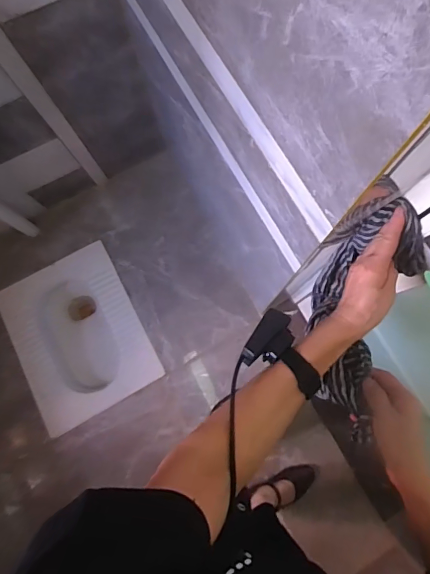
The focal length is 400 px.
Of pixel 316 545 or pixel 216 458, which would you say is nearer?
pixel 216 458

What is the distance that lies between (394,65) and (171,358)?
1304mm

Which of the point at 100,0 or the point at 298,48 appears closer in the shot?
the point at 298,48

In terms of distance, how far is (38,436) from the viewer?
142.3 cm

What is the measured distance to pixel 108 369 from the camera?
1.527m

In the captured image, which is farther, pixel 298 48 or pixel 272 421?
pixel 272 421

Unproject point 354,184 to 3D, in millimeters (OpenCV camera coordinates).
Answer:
(116, -87, 316)

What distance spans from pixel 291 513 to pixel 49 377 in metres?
0.917

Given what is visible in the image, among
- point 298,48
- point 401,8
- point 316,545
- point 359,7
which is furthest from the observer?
point 316,545

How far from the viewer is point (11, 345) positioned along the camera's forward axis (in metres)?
1.444

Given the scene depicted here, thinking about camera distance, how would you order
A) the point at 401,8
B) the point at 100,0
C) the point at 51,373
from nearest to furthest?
the point at 401,8, the point at 100,0, the point at 51,373

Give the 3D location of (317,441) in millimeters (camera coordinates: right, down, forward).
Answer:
(341, 497, 1370)

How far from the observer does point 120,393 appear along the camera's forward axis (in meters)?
1.413

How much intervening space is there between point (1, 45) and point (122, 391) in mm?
1063

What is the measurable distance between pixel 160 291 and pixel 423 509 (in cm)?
111.9

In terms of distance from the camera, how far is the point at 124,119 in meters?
1.164

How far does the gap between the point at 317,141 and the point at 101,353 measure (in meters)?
1.349

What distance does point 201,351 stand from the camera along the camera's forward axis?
144.4 cm

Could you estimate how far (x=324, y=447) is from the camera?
4.468ft

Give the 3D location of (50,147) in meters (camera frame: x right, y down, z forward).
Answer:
(-0.493, -0.424, 1.166)

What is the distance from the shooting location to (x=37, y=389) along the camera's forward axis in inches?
57.64

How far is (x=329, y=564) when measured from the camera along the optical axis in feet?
4.163

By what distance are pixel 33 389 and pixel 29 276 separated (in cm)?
39.3
